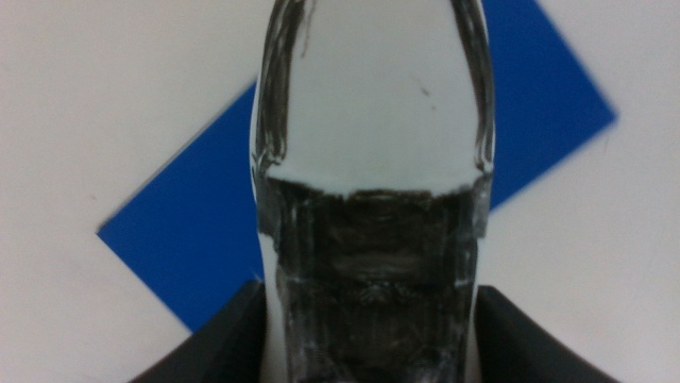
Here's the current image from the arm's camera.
- Find the distance between the surface at 63,346 and the camera. Report lengths in centimeters. Reply in plain English.
- 23.8 centimeters, roughly.
- Q: distance between the surface at 63,346 and the surface at 245,214? Report lengths in centimeters. Reply in plain English.
- approx 12.1 centimeters
- The surface at 559,193 is how far from the camera? Report lengths in centimeters. Reply in plain English.
- Maybe 18.8 centimeters.
- checking depth order, the surface at 274,227 or the surface at 547,172 nearer the camera? Reply in plain English.
- The surface at 274,227.
- Next, the distance between the surface at 547,22 and the surface at 274,227. Report lengths in centimeters. Reply in plain English.
- The distance is about 13.8 centimeters.
